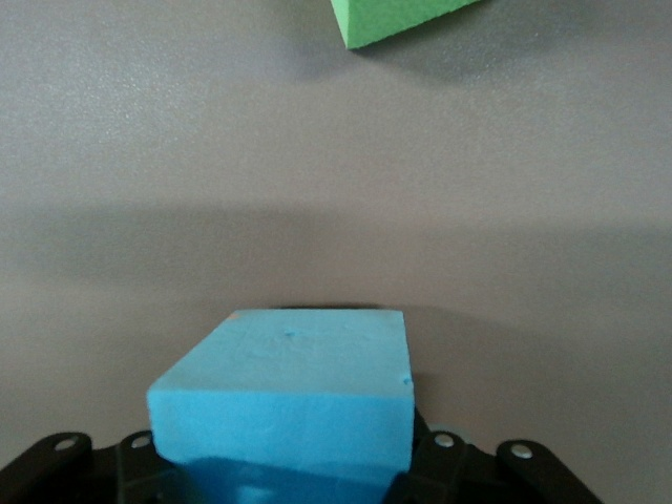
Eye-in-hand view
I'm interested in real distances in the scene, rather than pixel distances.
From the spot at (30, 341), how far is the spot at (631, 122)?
25.4 cm
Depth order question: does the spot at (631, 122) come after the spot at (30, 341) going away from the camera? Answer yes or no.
no
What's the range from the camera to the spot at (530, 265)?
15.7 cm
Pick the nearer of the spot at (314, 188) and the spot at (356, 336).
the spot at (356, 336)
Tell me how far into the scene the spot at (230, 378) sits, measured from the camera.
9.7 cm
